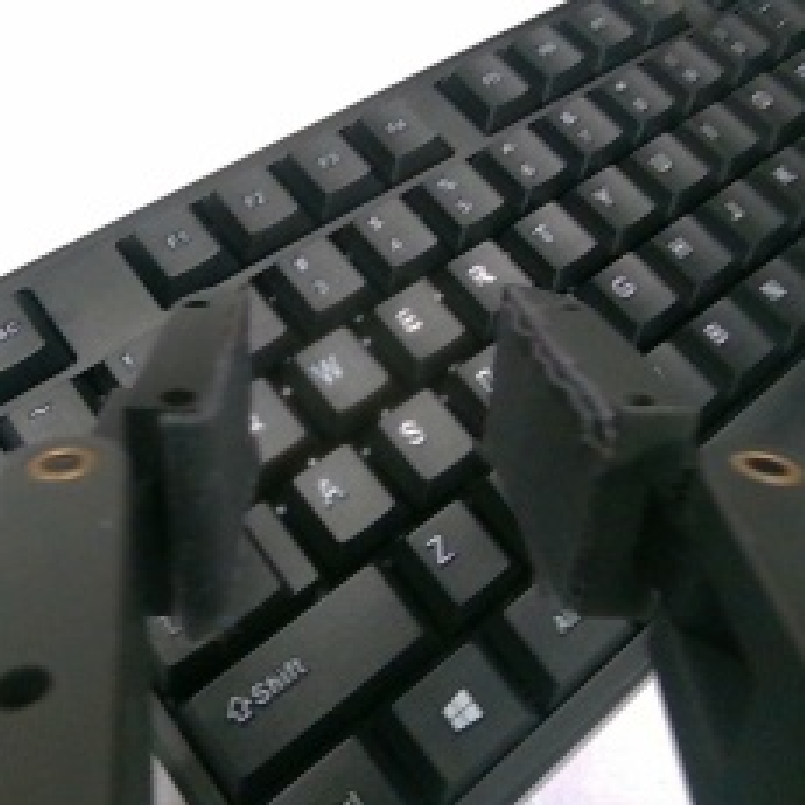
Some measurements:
What's the biggest dimension of the Shift key? Give it in m. Digits only.
Answer:
0.037
Can you tell whether the Shift key is broader than 0.03 m? Write 1 for yes and 0 for no.
Answer:
0
Guess how far the Shift key is from the lens. Give it in m. Digits only.
Answer:
0.113
Camera distance of the keyboard? Give it in m. Digits only.
Answer:
0.173
